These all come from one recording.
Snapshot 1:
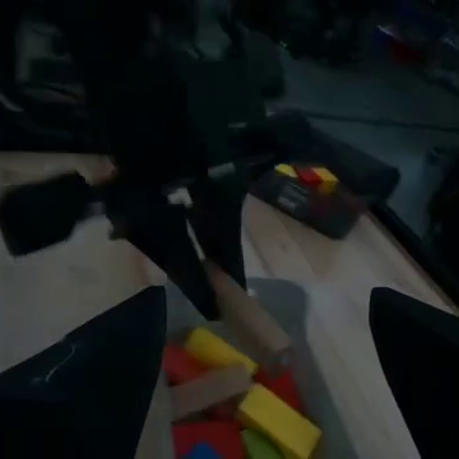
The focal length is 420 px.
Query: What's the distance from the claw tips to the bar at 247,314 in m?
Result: 0.089
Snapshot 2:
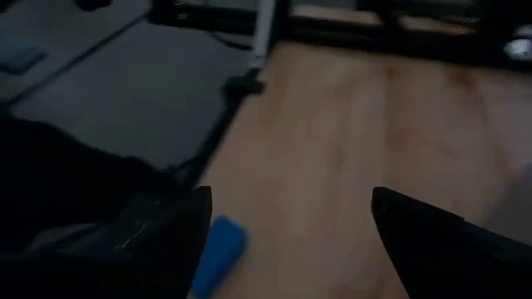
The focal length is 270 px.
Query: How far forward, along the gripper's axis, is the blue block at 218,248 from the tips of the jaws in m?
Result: 0.080
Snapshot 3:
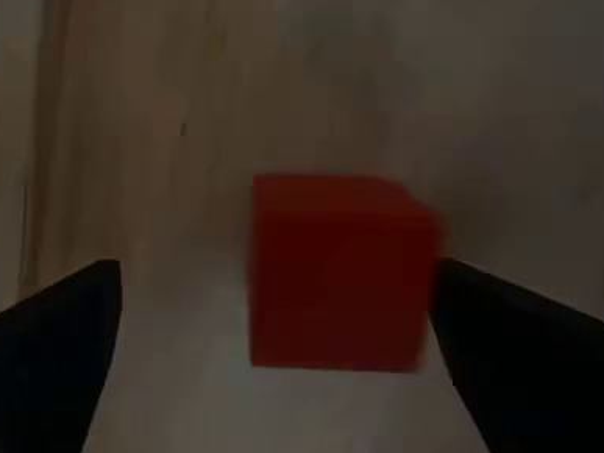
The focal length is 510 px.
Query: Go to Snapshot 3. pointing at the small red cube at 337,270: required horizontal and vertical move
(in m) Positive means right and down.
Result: (+0.007, -0.017)
